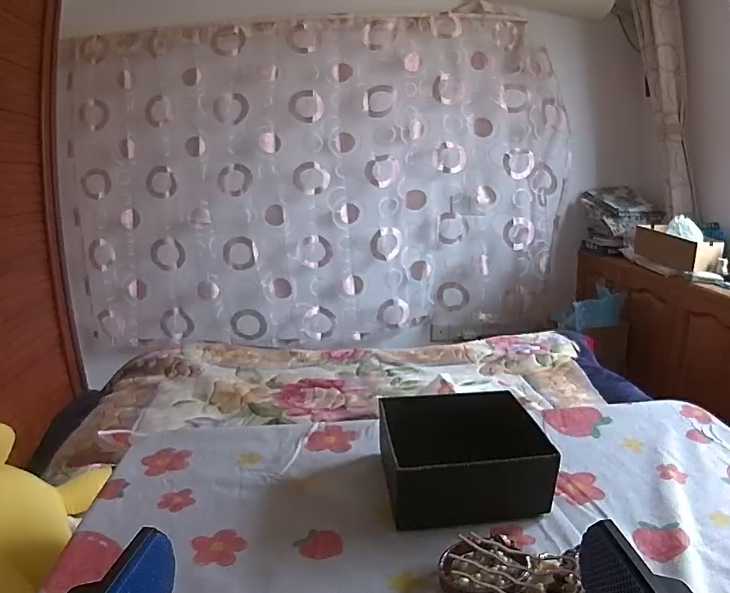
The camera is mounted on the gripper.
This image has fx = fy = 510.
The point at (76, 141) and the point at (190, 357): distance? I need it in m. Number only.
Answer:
1.301
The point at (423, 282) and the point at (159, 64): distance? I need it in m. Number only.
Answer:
1.539
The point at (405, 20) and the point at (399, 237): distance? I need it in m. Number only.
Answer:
1.004
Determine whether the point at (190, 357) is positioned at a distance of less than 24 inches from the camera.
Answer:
No
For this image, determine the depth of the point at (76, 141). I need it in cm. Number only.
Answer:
190.8
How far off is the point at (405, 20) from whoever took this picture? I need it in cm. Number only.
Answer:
199.8
